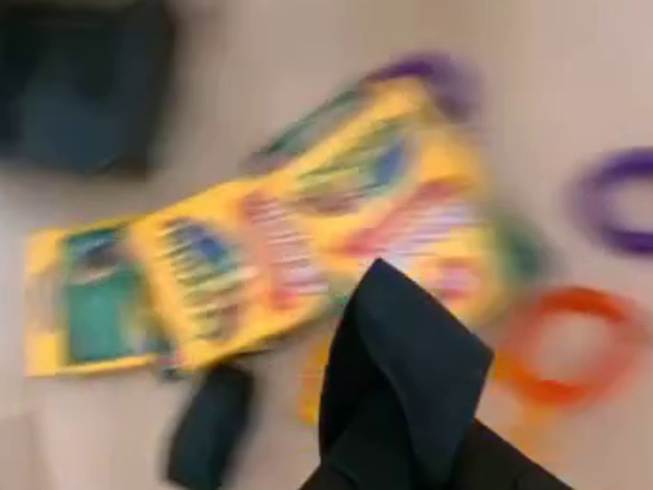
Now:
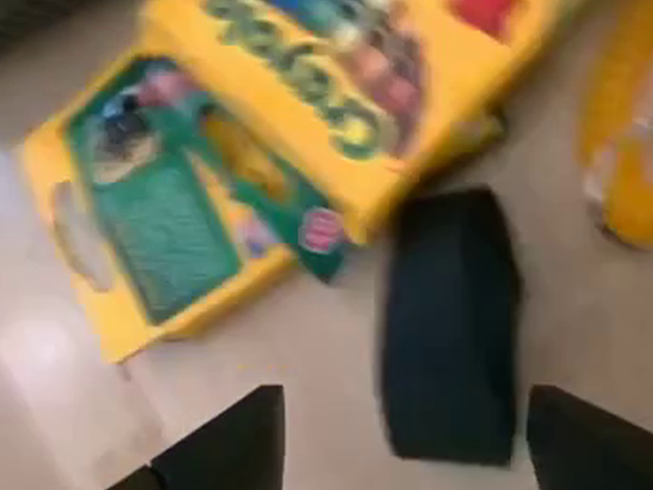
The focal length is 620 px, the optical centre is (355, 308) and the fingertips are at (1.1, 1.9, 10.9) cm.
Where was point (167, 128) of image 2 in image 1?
[120, 270]
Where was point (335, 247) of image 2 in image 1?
[172, 369]
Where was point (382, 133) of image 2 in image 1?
[217, 332]
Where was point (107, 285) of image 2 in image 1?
[49, 330]
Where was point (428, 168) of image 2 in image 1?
[229, 355]
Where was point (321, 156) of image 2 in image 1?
[183, 331]
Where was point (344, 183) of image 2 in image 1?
[188, 347]
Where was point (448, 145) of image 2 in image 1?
[243, 349]
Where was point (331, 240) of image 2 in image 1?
[172, 366]
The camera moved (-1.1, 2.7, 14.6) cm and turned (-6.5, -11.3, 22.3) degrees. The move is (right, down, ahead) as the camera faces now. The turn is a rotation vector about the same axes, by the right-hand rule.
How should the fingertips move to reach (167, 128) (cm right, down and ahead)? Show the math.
In image 1: (120, 270)
Lens distortion: small
With the camera's turn undone = (120, 270) rotated by (6.5, 11.3, -22.3) degrees = (238, 269)
Parallax in y = 269 - 128 = 141 px
Pixels from centre = 269 - 308 = -39 px
Depth = (focal length * move down - pixels from centre * move ahead) / parallax = (620 * 2.7 - (-39) * 14.6) / 141 = (1674 - (-569.4)) / 141 = 2243.4 / 141 = 15.9 cm
Right of the camera = (x - centre x) * depth / focal length = (167 - 355) * 15.9 / 620 = -4.8 cm
Down from the camera = (y - centre y) * depth / focal length = (128 - 308) * 15.9 / 620 = -4.6 cm
Offset = (right, down, depth) - fingertips = (-4.8, -4.6, 15.9) - (1.1, 1.9, 10.9) = (-5.9, -6.5, 5.0) cm
Between the fingers? no
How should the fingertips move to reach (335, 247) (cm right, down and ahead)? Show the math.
In image 1: (172, 369)
Lens distortion: small
With the camera's turn undone = (172, 369) rotated by (6.5, 11.3, -22.3) degrees = (319, 338)
Parallax in y = 338 - 247 = 91 px
Pixels from centre = 338 - 308 = 30 px
Depth = (focal length * move down - pixels from centre * move ahead) / parallax = (620 * 2.7 - 30 * 14.6) / 91 = (1674 - 438) / 91 = 1236 / 91 = 13.6 cm
Right of the camera = (x - centre x) * depth / focal length = (335 - 355) * 13.6 / 620 = -0.4 cm
Down from the camera = (y - centre y) * depth / focal length = (247 - 308) * 13.6 / 620 = -1.3 cm
Offset = (right, down, depth) - fingertips = (-0.4, -1.3, 13.6) - (1.1, 1.9, 10.9) = (-1.5, -3.2, 2.7) cm
Between the fingers? no
